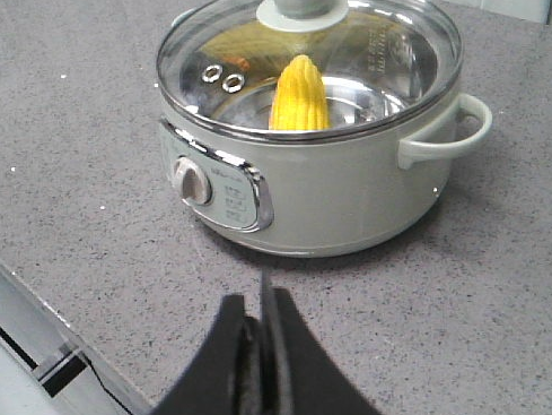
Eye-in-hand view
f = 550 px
**Question:** How far back from the lens is the corn at (299, 96)?
**Answer:** Roughly 47 centimetres

**Question:** depth of the surface at (411, 322)
**Answer:** Roughly 42 centimetres

**Question:** How far is the grey counter at (26, 94) from where the picture was taken?
**Answer:** Roughly 68 centimetres

**Question:** Is the surface at (247, 94) out past 30 centimetres from the camera? Write 1 for yes and 0 for no.
**Answer:** 1

